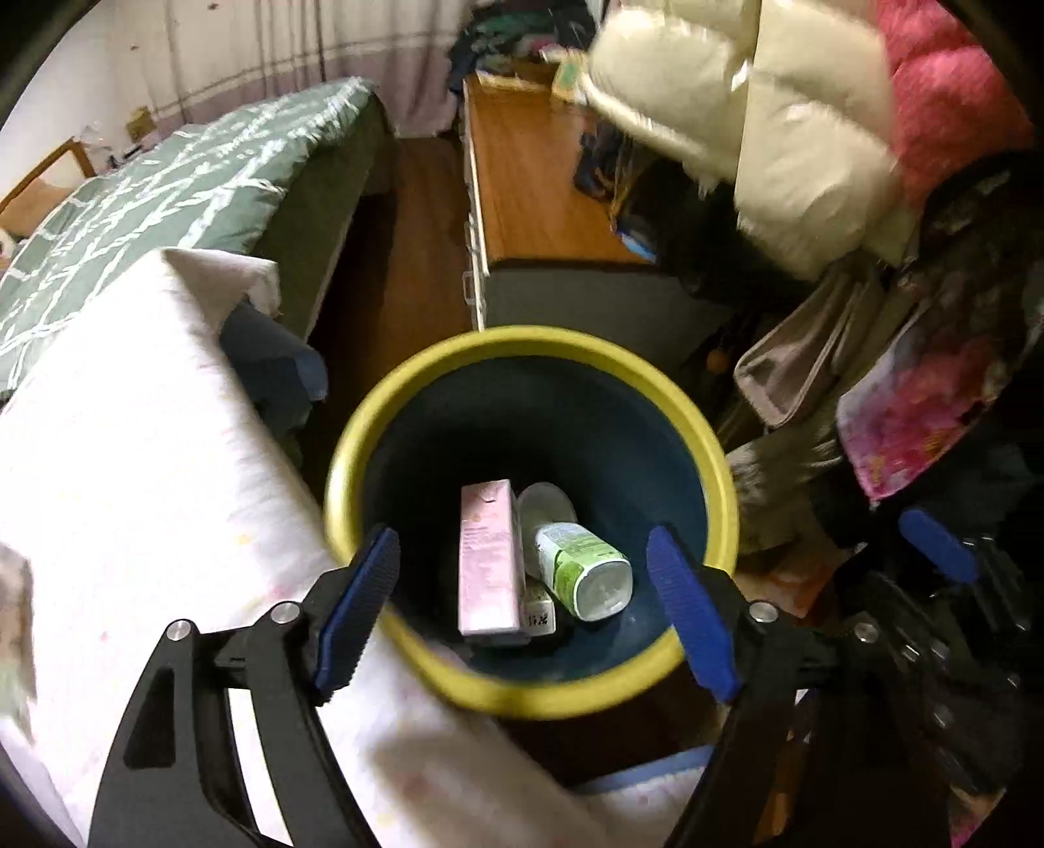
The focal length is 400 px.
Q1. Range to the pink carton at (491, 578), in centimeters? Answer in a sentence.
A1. The pink carton at (491, 578) is at a depth of 25.9 cm.

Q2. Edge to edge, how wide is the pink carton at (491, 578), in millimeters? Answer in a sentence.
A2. The pink carton at (491, 578) has a width of 44 mm.

